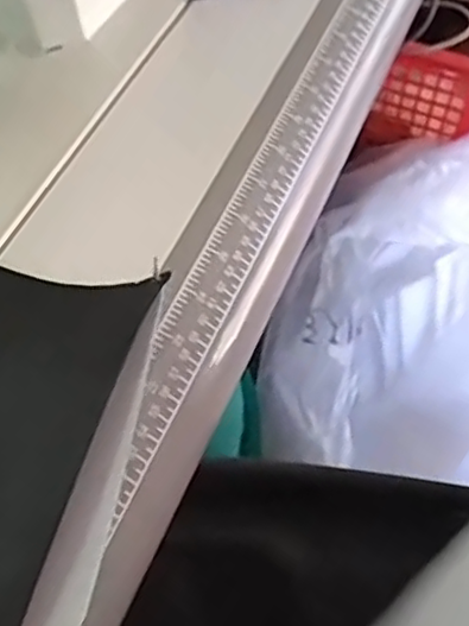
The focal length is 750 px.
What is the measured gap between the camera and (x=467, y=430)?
712mm

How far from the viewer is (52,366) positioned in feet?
1.035

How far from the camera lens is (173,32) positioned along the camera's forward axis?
1.449 ft

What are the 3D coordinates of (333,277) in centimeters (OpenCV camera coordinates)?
(8.4, -3.0, 64.4)

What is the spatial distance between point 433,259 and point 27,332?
446 millimetres

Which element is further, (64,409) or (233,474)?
(233,474)

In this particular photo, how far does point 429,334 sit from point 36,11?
44.2cm

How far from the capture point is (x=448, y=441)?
72.2cm

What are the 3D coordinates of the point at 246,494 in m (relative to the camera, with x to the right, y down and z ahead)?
(0.007, 0.109, 0.454)

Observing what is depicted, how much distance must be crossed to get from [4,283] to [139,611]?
8.40 inches

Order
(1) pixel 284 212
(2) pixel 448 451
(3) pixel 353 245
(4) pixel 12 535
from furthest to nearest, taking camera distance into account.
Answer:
(2) pixel 448 451 → (3) pixel 353 245 → (1) pixel 284 212 → (4) pixel 12 535

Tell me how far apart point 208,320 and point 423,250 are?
1.225 feet

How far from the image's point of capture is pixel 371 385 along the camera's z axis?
2.365 feet

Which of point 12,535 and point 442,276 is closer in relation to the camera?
point 12,535

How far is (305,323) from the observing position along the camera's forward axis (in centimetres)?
65.4

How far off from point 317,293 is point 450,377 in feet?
0.508

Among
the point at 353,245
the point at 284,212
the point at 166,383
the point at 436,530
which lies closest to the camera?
the point at 166,383

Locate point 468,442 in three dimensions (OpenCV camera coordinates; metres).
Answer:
(0.218, 0.121, 0.715)

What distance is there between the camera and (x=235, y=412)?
0.587m

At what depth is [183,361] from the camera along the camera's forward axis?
1.082ft

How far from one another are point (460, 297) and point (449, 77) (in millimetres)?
195

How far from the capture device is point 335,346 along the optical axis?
2.079 ft
